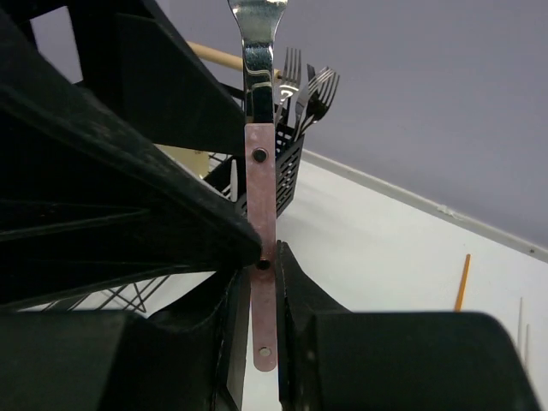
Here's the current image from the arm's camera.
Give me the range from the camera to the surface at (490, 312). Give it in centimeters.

From where the picture was taken, the surface at (490, 312) is about 44 cm away.

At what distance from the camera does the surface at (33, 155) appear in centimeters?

From the lens, the surface at (33, 155) is about 7 cm away.

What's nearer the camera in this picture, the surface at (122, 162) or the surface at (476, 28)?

From the camera's viewpoint, the closer of the surface at (122, 162) and the surface at (476, 28) is the surface at (122, 162).

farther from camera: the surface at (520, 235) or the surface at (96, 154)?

Seen from the camera, of the surface at (520, 235) and the surface at (96, 154) the further one is the surface at (520, 235).

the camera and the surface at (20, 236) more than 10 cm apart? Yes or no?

no

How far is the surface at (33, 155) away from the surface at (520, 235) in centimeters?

The direct distance between the surface at (33, 155) and the surface at (520, 235) works out to 66 cm.

